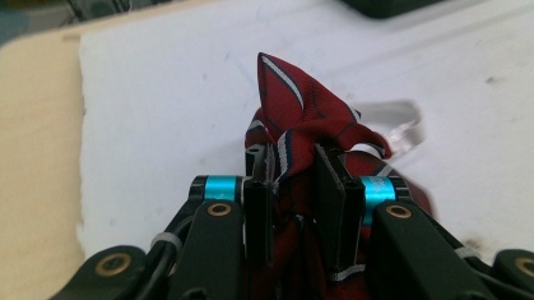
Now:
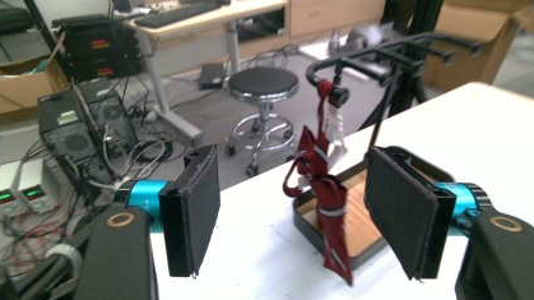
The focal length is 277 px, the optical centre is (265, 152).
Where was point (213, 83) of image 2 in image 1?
out of view
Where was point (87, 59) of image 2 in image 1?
out of view
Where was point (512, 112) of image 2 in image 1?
out of view
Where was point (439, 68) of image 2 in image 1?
out of view
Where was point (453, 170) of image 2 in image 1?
out of view
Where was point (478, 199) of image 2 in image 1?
on the gripper
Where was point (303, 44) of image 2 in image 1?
out of view
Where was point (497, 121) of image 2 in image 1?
out of view
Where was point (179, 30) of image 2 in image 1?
out of view
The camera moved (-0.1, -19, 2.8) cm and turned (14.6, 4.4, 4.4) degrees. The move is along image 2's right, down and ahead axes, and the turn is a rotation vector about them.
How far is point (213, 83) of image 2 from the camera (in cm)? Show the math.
Same point in image 1: out of view, so can't triangulate
Estimated depth ≈ 218.3 cm
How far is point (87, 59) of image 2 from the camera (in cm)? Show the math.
Same point in image 1: out of view, so can't triangulate
Estimated depth ≈ 225.7 cm
